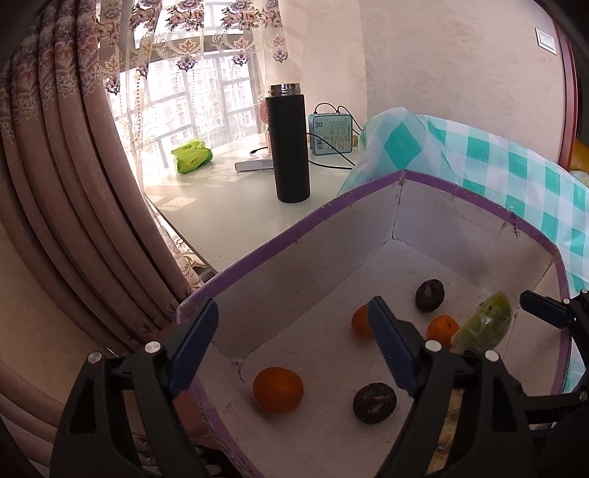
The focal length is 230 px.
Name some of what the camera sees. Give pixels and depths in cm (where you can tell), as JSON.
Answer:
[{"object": "purple-rimmed cardboard box", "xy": [276, 243], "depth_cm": 18.3}, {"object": "black flask", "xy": [289, 147], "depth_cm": 35.8}, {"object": "orange", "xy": [360, 323], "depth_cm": 21.2}, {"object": "green packet", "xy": [191, 156], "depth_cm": 64.2}, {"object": "teal checked tablecloth", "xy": [515, 173]}, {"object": "green film-wrapped fruit", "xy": [482, 327]}]

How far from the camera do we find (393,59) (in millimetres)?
639

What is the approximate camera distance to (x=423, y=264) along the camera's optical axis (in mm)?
284

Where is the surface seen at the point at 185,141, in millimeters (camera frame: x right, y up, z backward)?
(-500, 465, -891)

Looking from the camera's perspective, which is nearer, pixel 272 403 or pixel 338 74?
pixel 272 403

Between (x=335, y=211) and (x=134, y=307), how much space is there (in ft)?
1.981

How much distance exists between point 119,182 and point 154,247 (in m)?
0.201

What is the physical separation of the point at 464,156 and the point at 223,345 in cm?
56.3

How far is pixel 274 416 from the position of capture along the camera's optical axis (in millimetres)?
165

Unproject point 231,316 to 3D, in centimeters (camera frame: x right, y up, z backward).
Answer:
(-5.2, -6.2, -17.7)

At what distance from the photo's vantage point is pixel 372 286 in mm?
270

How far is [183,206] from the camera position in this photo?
459 mm

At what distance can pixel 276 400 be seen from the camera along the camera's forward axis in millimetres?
153

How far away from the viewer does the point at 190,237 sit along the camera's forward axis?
365 millimetres

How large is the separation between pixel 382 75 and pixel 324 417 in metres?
1.002

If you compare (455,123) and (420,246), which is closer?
(420,246)

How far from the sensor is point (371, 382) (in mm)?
181

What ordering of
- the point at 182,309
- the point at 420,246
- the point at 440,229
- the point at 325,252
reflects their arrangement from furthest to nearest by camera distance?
1. the point at 420,246
2. the point at 440,229
3. the point at 325,252
4. the point at 182,309
